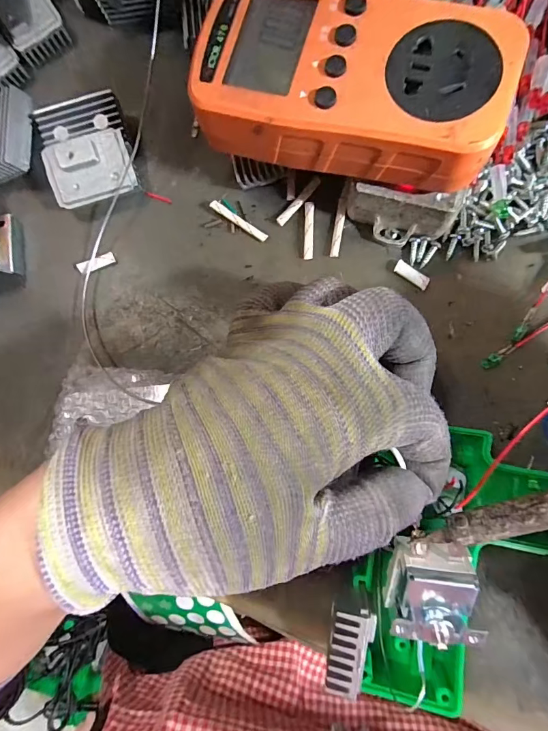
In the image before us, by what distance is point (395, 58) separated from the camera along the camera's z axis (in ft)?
0.499

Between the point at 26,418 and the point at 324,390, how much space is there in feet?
0.620

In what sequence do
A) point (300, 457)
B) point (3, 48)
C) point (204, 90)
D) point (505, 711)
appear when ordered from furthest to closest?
point (3, 48)
point (505, 711)
point (204, 90)
point (300, 457)

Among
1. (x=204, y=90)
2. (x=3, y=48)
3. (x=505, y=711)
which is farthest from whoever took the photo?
(x=3, y=48)

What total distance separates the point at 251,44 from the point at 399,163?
0.079 m

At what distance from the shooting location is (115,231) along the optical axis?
22.6 centimetres

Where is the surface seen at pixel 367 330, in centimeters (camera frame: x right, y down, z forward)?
(3.4, -1.3, 14.0)

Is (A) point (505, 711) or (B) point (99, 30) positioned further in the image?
(B) point (99, 30)

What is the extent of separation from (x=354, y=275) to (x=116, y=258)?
0.135 metres

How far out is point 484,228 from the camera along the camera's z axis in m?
0.205

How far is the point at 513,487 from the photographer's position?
0.576 ft

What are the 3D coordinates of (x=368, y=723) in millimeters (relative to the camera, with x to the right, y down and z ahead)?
(47, 177, 193)

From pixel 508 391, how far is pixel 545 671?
5.21 inches

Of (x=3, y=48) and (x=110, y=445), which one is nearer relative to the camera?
(x=110, y=445)

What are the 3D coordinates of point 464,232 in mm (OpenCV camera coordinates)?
(100, -70, 205)

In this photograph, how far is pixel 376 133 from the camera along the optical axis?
0.500 feet

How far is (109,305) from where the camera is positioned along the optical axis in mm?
221

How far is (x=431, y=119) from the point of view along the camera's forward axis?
5.81 inches

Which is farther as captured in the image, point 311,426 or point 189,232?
point 189,232

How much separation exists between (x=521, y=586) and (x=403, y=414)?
0.132m

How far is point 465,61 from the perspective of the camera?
148mm

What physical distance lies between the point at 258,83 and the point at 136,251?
11.0 centimetres

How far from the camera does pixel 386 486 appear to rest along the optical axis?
137 millimetres
